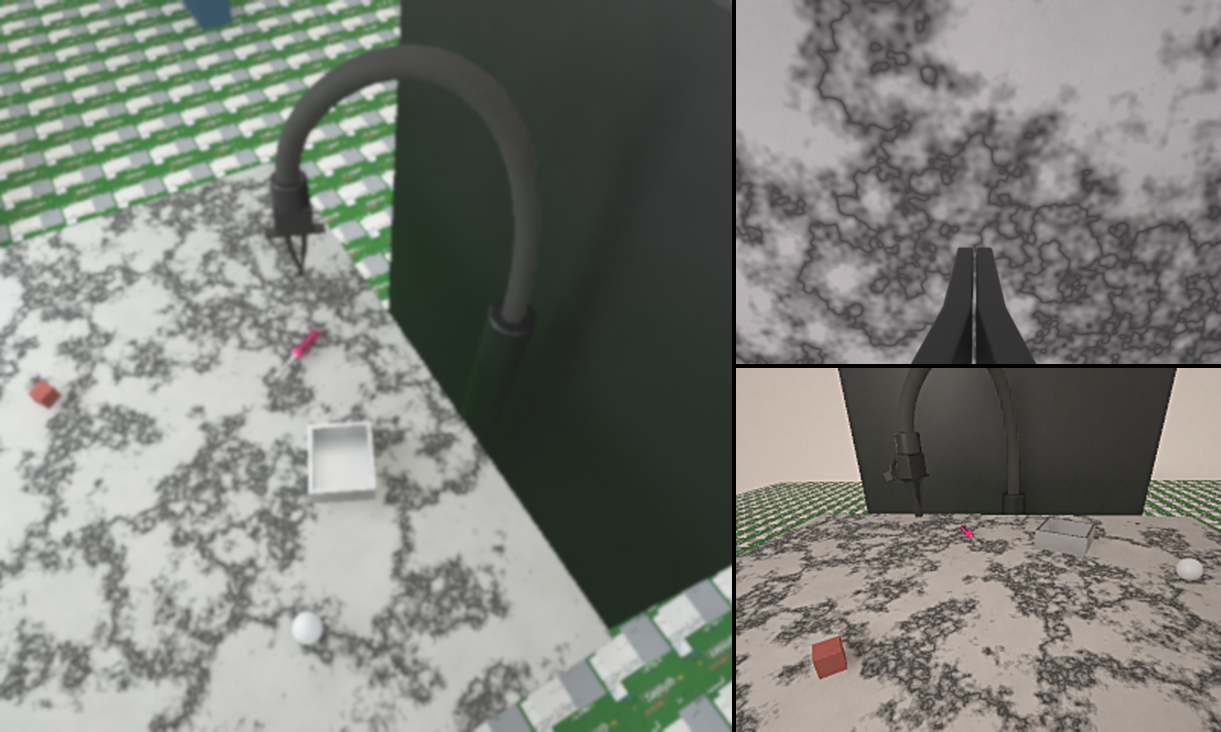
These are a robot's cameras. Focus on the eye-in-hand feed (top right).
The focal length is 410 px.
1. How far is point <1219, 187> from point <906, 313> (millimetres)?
119 mm
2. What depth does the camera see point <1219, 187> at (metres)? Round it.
0.14 m
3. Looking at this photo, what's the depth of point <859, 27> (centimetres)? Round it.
12 cm
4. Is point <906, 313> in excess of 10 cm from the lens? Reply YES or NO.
YES
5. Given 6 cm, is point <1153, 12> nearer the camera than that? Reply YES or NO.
NO
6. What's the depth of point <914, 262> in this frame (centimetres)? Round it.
15 cm
